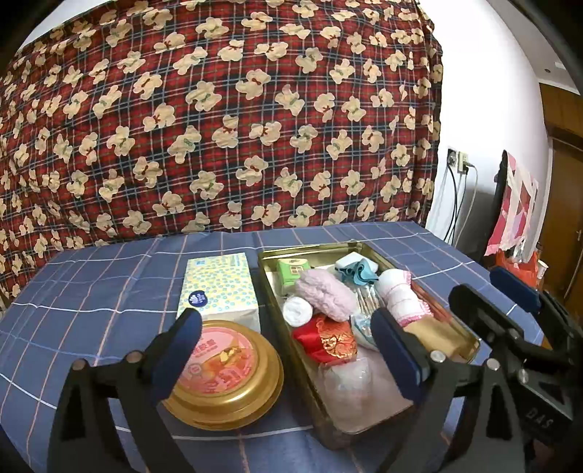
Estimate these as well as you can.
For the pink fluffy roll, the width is 39 mm.
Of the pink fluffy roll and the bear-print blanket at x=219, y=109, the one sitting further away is the bear-print blanket.
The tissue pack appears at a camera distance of 254 mm.
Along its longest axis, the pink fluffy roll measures 70 mm.
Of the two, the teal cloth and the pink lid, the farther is the teal cloth.
